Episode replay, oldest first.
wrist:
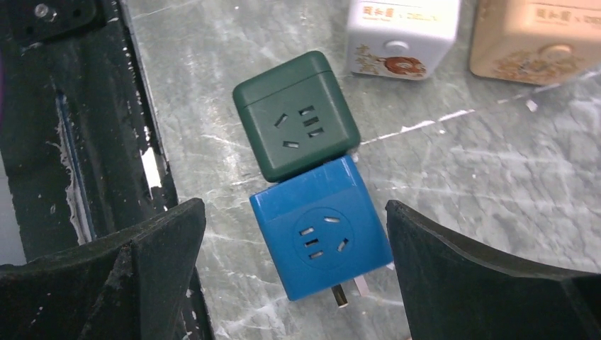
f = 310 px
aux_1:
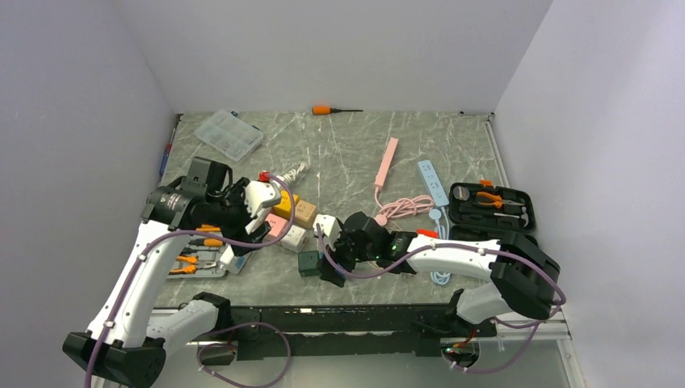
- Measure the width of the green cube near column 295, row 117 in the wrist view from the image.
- I'd say 5.5 cm.
